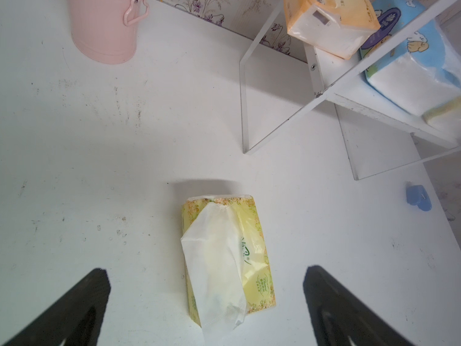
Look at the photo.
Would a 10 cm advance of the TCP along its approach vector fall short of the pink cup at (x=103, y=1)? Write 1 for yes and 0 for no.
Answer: 1
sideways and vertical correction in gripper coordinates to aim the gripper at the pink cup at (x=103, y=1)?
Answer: Move 12.2 cm to the left and 13.4 cm up.
